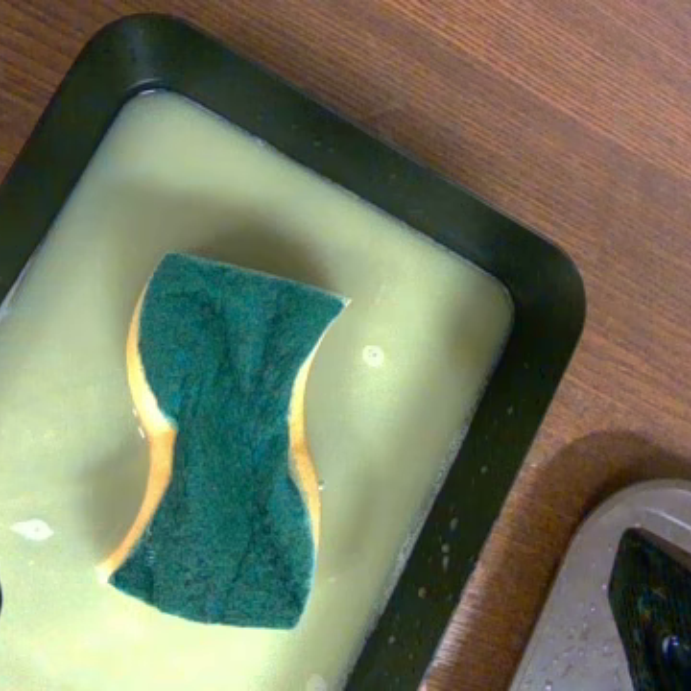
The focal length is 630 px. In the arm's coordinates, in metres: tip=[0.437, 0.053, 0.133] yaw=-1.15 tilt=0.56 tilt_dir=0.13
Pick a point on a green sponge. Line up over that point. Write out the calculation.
Green sponge: pixel (215, 555)
Where the gripper would land: (245, 474)
Error right in the picture ≈ -0.009 m
Error up in the picture ≈ -0.027 m
Picture right, in the arm's axes = (cos(yaw), sin(yaw)) = (cos(-1.15), sin(-1.15)) = (0.408, -0.913)
Picture up, in the arm's axes = (-sin(yaw), cos(yaw)) = (0.913, 0.408)
Move = error right × picture right + error up × picture up = -0.009 × (0.408, -0.913) + (-0.027) × (0.913, 0.408) = (-0.028, -0.003) m
Target = tip + move = (0.437, 0.053) + (-0.028, -0.003) = (0.409, 0.050) m
Length of the move = √((-0.028)² + (-0.003)²) = 0.028 m
Lined up before moving (within 0.02 m)? 0.028 ≥ 0.02, so no
